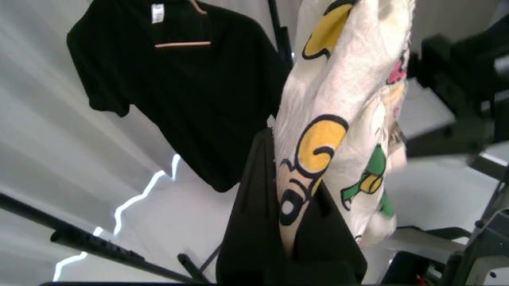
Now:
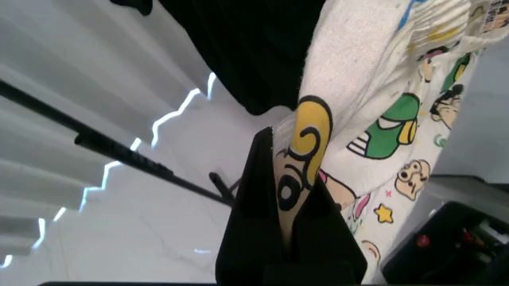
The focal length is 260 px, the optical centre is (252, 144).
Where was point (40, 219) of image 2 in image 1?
out of view
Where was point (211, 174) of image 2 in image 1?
[179, 256]
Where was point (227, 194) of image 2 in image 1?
[198, 274]
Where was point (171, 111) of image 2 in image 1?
[135, 195]
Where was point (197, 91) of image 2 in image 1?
[162, 173]
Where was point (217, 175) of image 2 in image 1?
[186, 257]
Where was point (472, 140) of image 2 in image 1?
[406, 193]
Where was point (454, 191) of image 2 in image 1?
[401, 241]
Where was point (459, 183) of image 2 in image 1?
[403, 233]
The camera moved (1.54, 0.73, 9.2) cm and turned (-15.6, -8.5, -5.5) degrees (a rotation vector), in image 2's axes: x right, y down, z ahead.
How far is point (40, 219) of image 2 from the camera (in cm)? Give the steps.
Match in image 1: out of view, so can't triangulate
Depth ≈ 141.1 cm
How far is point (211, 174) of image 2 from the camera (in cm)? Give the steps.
Match in image 1: (179, 256)
Lens distortion: small
Without the rotation = (179, 256) rotated by (15.6, 8.5, 5.5) degrees = (217, 172)
Shift in x = 217 - 211 = 6 px, too small to triangulate
Depth ≈ 119.6 cm
